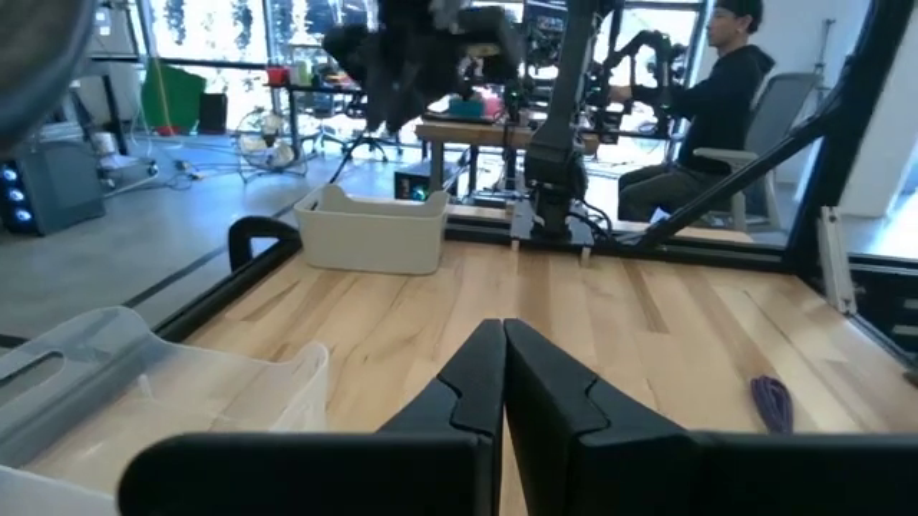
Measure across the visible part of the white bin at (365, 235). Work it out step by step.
True size ≈ 18.6 cm
Edges: (299, 225), (442, 234)
Size in the image = √((442 - 299)² + (234 - 225)²) = 143 px
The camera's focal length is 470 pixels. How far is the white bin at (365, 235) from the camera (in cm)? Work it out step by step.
Depth = focal length × true size / size in the image = 470 × 18.6 / 143 = 61.1 cm
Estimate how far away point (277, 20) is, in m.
3.779
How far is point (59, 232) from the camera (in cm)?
272.0
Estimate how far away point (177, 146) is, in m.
3.987
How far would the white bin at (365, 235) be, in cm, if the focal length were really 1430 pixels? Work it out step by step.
Depth = focal length × true size / size in the image = 1430 × 18.6 / 143 = 186.0 cm
